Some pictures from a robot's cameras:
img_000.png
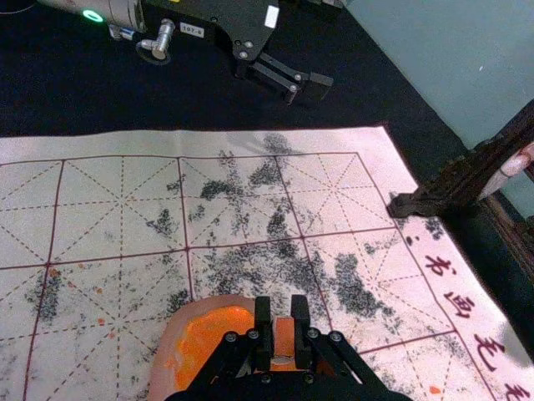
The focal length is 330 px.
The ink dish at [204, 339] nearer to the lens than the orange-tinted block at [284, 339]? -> no
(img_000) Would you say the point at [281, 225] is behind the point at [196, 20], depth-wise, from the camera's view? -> yes
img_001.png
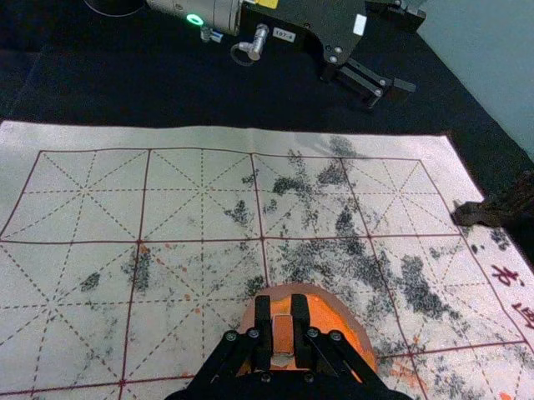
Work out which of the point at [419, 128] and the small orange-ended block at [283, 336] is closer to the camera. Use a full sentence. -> When the point at [419, 128] and the small orange-ended block at [283, 336] are compared by distance to the camera, the closer is the small orange-ended block at [283, 336].
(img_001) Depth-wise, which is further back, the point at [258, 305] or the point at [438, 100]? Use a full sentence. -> Of the two, the point at [258, 305] and the point at [438, 100], the farther is the point at [438, 100].
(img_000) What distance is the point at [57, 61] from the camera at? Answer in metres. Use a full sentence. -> The camera sees the point at [57, 61] at a depth of 0.370 m.
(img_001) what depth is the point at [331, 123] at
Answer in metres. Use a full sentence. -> By my estimate, the point at [331, 123] is 0.388 m from the camera.
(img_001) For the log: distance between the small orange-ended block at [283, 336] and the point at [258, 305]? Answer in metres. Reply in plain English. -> Straight-line distance, the small orange-ended block at [283, 336] to the point at [258, 305]: 0.018 m.
